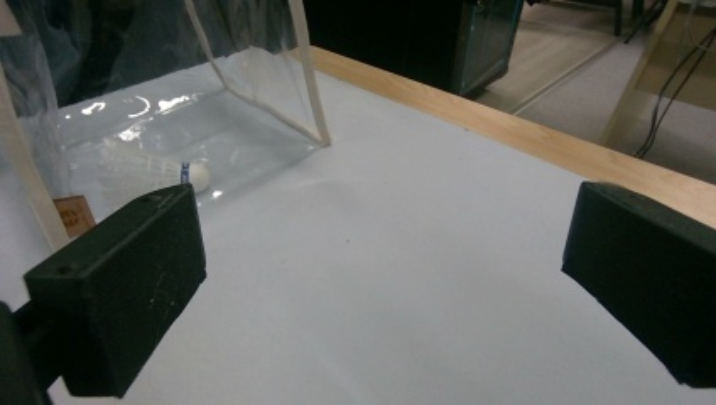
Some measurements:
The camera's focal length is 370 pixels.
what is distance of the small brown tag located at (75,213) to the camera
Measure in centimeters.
25.0
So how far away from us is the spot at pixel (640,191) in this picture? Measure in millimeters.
350
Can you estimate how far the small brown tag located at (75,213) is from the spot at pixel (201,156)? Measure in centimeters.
14.1
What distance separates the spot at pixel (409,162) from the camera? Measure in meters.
0.358
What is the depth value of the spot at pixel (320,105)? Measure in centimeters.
35.6
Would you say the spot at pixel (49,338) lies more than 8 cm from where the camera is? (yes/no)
no
